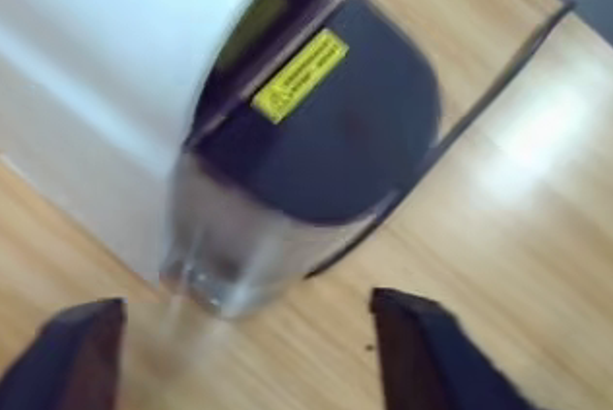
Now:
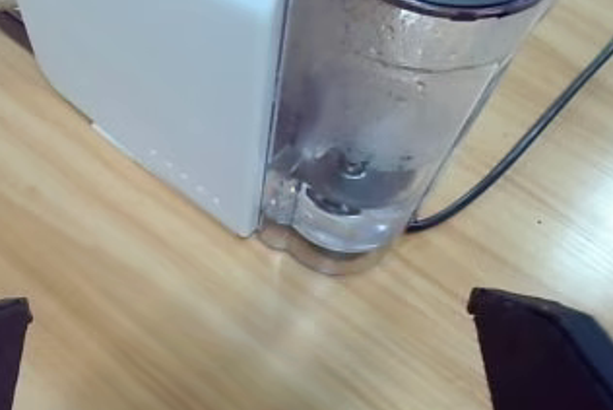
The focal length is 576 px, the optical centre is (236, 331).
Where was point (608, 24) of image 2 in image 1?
[491, 60]
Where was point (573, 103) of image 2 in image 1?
[450, 153]
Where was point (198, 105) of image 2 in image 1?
[105, 196]
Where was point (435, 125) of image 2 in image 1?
[305, 257]
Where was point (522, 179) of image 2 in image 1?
[398, 228]
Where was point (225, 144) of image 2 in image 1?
[130, 228]
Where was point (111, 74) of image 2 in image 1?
[19, 136]
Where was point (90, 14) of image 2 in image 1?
out of view
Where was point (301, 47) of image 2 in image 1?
[194, 200]
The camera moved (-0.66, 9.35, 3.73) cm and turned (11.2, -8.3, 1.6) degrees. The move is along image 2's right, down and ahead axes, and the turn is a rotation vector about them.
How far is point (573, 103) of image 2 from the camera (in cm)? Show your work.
Same point in image 1: (450, 153)
Lens distortion: small
Corrected for the turn = (450, 153) rotated by (-11.2, 8.3, -1.6) degrees = (536, 256)
Shift in y = 256 - 103 = 153 px
Pixels from centre = 256 - 331 = -75 px
Depth = (focal length * move down - pixels from centre * move ahead) / shift = (576 * 9.35 - (-75) * 3.73) / 153 = (5385.6 - (-279.75)) / 153 = 5665.35 / 153 = 37.0 cm
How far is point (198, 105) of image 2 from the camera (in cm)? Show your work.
Same point in image 1: (105, 196)
Lens distortion: small
Corrected for the turn = (105, 196) rotated by (-11.2, 8.3, -1.6) degrees = (191, 315)
Shift in y = 315 - 105 = 210 px
Pixels from centre = 315 - 331 = -16 px
Depth = (focal length * move down - pixels from centre * move ahead) / shift = (576 * 9.35 - (-16) * 3.73) / 210 = (5385.6 - (-59.68)) / 210 = 5445.28 / 210 = 25.9 cm
